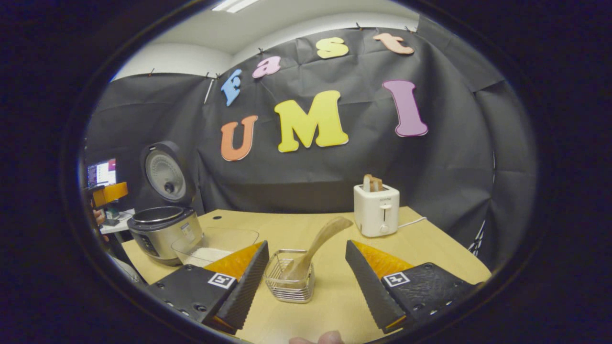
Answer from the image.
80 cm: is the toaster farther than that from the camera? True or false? False.
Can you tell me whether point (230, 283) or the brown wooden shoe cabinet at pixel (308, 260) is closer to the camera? I'd need a view that shows the brown wooden shoe cabinet, and this one doesn't.
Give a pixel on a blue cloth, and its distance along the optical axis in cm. I'd need a view that shows the blue cloth, and this one doesn't.
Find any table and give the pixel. (334, 296)
